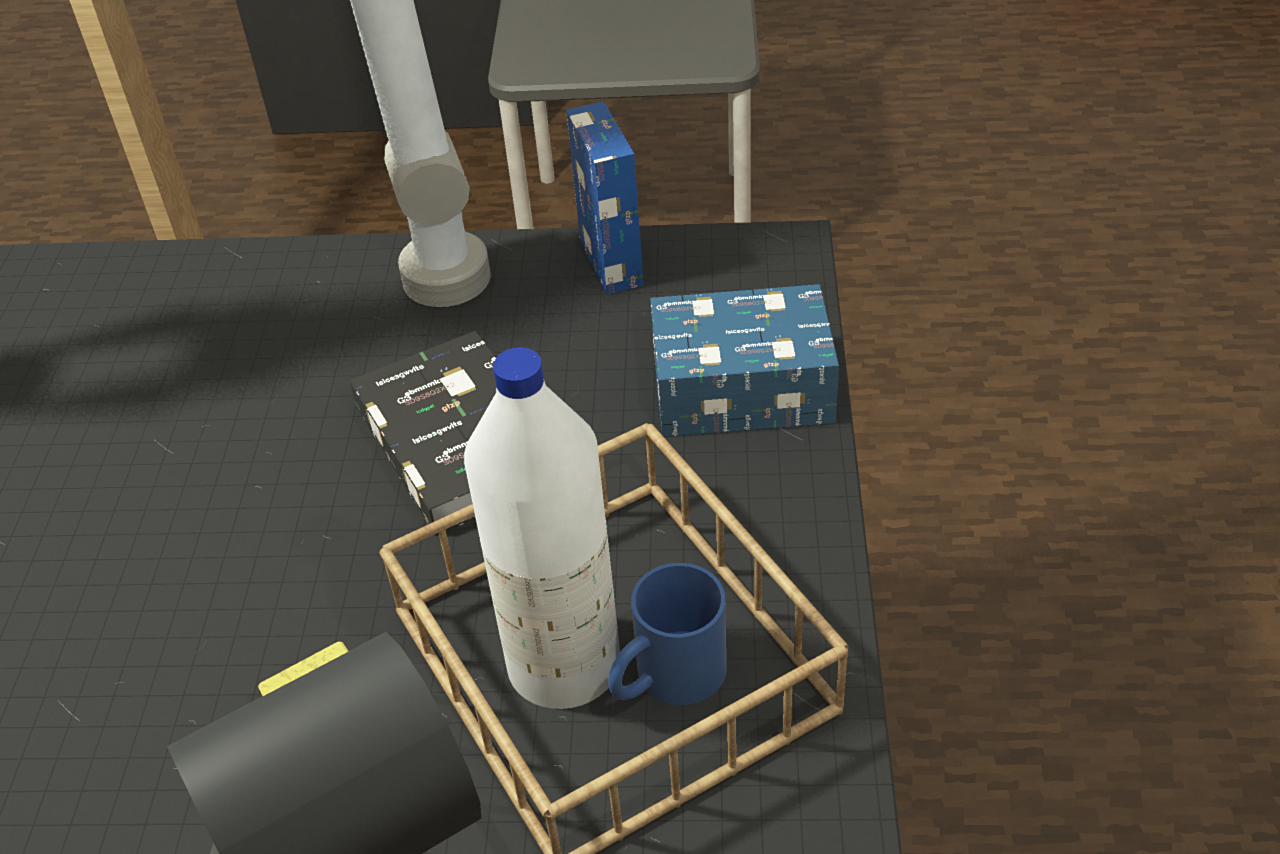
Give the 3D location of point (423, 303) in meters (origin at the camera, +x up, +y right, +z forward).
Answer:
(0.121, -0.213, 1.415)

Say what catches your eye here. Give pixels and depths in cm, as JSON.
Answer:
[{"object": "mug", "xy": [675, 656], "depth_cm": 103.2}, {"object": "bottle", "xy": [543, 537], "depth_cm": 94.0}]

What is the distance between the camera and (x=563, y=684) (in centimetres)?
105.7

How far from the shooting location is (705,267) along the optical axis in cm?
143.9

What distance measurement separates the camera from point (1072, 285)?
2.588 meters

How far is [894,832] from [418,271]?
71.3 centimetres

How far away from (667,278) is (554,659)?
0.513 metres

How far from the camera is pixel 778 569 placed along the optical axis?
3.472ft

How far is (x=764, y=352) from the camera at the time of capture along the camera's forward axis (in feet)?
4.072

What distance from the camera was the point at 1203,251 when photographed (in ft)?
8.643

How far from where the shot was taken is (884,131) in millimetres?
2962

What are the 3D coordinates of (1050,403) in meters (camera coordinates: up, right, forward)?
(0.039, 0.679, 2.380)

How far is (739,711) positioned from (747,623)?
155 millimetres

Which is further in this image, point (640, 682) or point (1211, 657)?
point (1211, 657)

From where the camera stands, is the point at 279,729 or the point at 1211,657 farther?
the point at 1211,657

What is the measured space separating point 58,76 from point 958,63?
6.675 feet

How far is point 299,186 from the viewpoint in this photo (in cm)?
293.9

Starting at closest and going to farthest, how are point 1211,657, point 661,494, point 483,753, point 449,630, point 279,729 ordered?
1. point 279,729
2. point 483,753
3. point 449,630
4. point 661,494
5. point 1211,657
